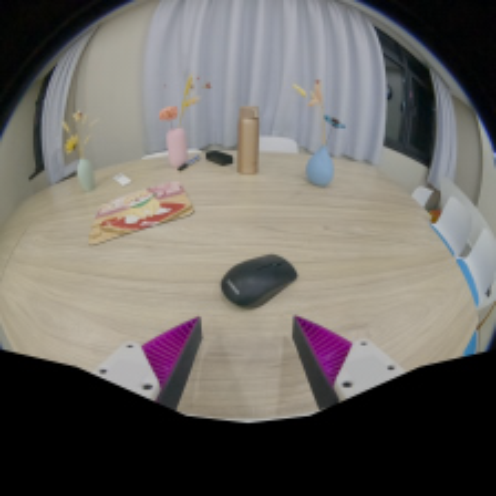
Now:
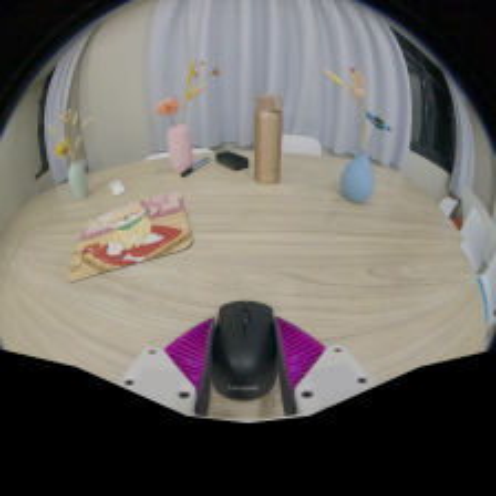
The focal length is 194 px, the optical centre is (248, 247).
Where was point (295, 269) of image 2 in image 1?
[268, 224]
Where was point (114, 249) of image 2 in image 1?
[131, 219]
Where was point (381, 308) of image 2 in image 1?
[335, 249]
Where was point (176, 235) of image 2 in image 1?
[181, 207]
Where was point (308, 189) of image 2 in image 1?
[281, 177]
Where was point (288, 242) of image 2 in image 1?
[263, 209]
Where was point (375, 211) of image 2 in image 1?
[335, 192]
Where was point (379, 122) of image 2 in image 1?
[335, 123]
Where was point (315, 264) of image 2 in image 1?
[282, 222]
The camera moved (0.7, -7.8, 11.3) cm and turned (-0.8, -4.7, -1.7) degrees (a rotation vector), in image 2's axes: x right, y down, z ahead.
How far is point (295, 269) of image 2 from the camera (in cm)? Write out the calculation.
Same point in image 1: (268, 224)
Lens distortion: small
With the camera's turn undone = (268, 224) rotated by (0.8, 4.7, 1.7) degrees = (285, 222)
Shift in y = 222 - 269 = -47 px
Pixels from centre = 222 - 247 = -25 px
Depth = (focal length * move down - pixels from centre * move ahead) / shift = (194 * (-7.8) - (-25) * 11.3) / (-47) = (-1513.2 - (-282.5)) / (-47) = -1230.7 / (-47) = 26.2 cm
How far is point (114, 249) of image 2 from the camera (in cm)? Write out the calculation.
Same point in image 1: (131, 219)
Lens distortion: too large to triangulate
Depth: about 28.0 cm
